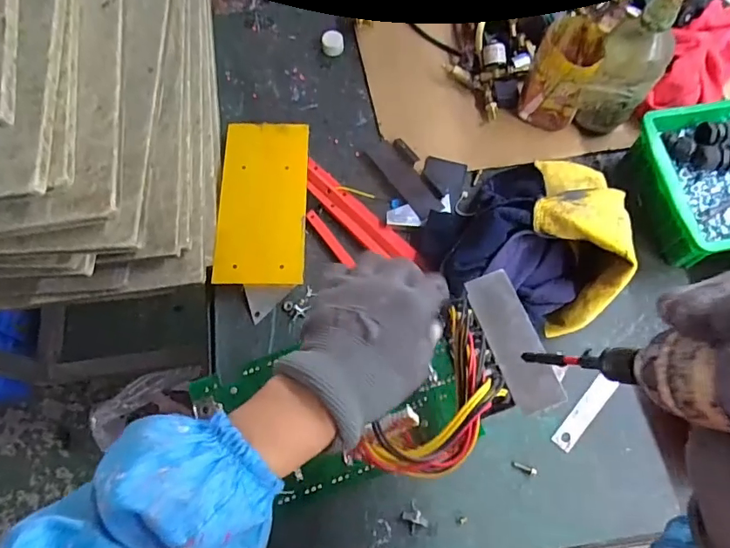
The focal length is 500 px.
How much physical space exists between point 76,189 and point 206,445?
20.3 cm

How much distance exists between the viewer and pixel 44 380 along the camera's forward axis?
1.19 meters

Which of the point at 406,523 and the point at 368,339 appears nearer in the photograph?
the point at 368,339

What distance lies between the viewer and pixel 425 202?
0.61 metres

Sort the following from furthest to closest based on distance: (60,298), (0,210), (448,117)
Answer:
(448,117) > (60,298) > (0,210)

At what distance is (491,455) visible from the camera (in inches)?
20.15

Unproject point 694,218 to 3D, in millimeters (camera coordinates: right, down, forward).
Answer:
(358, -60, 542)

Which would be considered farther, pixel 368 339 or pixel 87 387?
pixel 87 387

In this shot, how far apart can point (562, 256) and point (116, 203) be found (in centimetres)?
42.7

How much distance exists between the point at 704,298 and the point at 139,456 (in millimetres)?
262

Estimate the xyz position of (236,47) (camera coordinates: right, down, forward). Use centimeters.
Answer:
(-18.5, -32.7, 72.0)

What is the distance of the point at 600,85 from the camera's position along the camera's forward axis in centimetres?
55.4

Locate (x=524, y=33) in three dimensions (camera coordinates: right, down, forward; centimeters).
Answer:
(21.2, -31.9, 66.2)

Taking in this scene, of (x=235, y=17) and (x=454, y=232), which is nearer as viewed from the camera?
(x=454, y=232)

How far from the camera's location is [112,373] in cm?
130.7

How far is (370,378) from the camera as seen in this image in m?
0.29

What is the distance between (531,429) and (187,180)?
1.536ft

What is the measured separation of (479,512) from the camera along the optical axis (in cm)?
49.4

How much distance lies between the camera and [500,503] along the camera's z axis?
49.9 cm

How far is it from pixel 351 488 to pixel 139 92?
40.7 centimetres

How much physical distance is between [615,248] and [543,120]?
0.24m

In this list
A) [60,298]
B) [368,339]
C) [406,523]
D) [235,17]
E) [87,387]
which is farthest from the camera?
[87,387]

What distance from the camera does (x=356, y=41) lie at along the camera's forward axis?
2.332 ft
